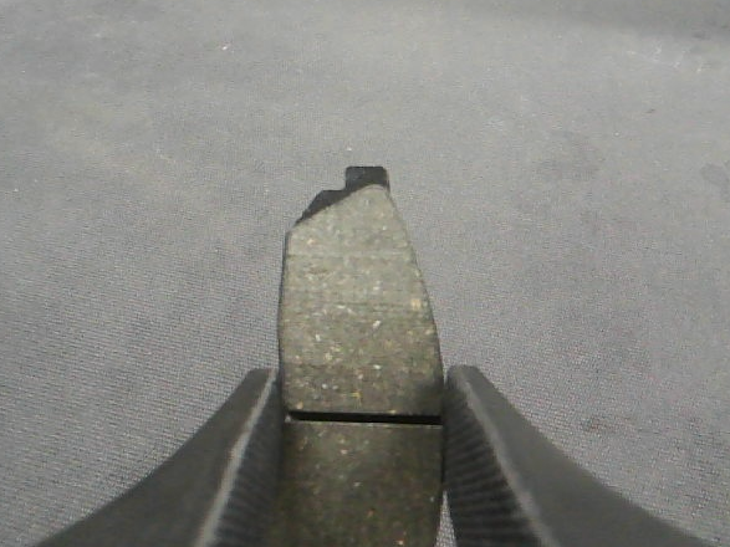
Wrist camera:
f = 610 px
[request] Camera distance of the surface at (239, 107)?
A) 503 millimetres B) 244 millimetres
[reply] A
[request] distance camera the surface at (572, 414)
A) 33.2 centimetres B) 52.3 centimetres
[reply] A
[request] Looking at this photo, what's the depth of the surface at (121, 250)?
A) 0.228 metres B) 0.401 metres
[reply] B
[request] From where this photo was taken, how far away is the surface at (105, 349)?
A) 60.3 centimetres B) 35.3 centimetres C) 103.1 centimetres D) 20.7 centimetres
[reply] B
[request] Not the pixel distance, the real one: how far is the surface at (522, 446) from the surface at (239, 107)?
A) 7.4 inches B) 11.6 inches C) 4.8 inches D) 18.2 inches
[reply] D
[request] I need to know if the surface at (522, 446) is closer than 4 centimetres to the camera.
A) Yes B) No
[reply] B
